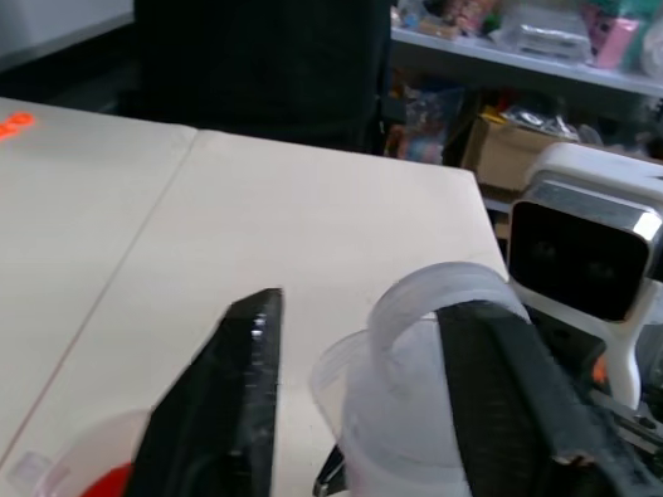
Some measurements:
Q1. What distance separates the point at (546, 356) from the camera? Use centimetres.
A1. Approximately 7.2 cm.

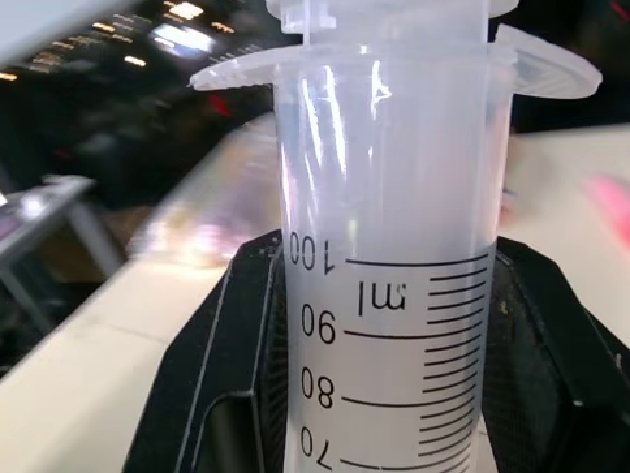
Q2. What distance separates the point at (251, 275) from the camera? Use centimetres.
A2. Approximately 7.7 cm.

